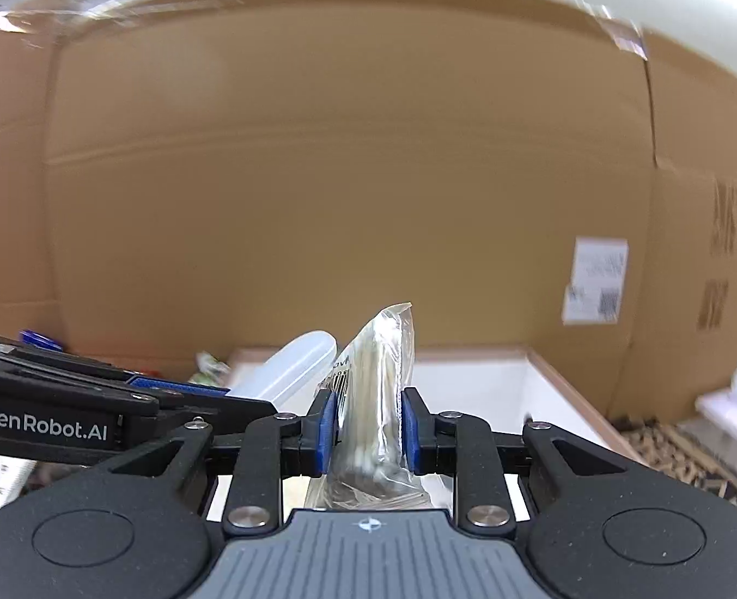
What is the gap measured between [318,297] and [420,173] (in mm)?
146

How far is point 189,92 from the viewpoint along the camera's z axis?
1.028 ft

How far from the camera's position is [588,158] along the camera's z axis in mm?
350

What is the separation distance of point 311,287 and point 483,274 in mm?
164

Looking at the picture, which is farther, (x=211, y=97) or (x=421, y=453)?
(x=211, y=97)

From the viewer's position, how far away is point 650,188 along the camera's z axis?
363 millimetres

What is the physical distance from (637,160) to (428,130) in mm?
238

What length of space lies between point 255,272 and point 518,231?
0.825ft

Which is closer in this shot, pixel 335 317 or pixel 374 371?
pixel 374 371

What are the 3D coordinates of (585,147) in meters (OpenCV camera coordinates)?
(0.218, -0.153, 0.347)

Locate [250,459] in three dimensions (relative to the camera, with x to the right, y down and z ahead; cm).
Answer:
(-2.4, 3.2, 7.6)

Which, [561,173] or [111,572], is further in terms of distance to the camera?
[561,173]

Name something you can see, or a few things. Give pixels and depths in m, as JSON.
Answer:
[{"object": "box", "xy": [538, 378], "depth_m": 0.379}, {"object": "tube", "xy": [299, 365], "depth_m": 0.159}, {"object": "patterned cloth", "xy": [696, 460], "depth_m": 0.349}]

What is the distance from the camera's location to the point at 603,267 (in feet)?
1.265

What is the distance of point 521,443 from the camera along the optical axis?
8.8 centimetres

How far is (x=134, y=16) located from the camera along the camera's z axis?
0.934 feet

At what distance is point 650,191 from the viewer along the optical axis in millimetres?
364

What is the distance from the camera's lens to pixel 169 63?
11.94 inches
